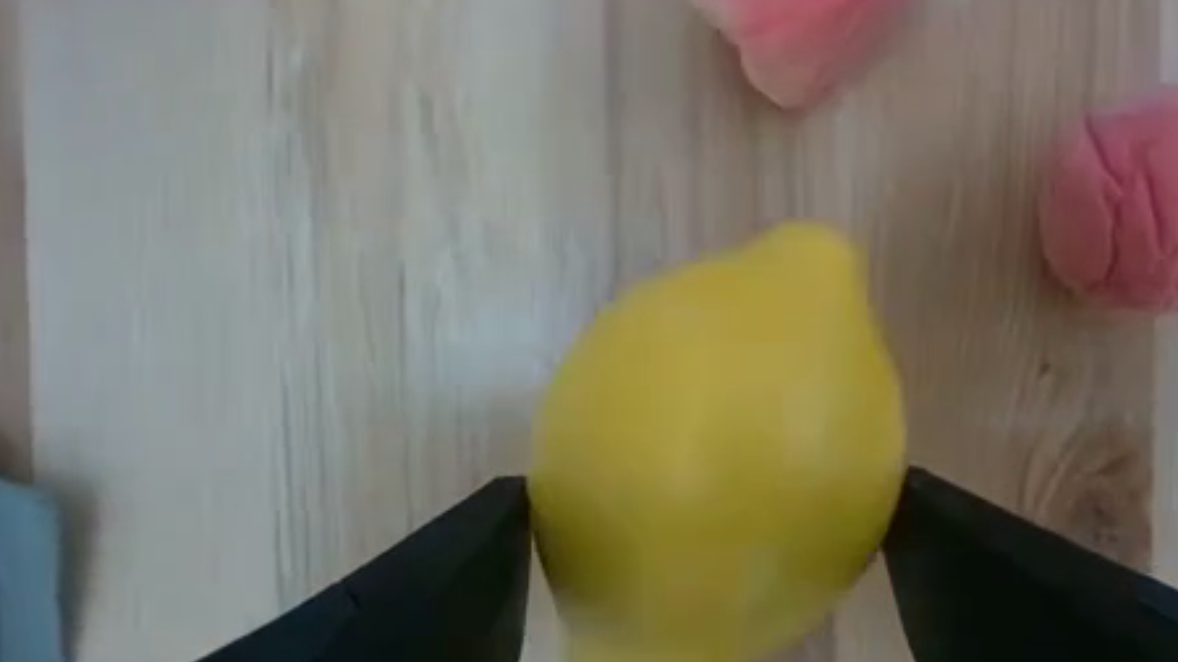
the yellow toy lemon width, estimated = 0.045 m
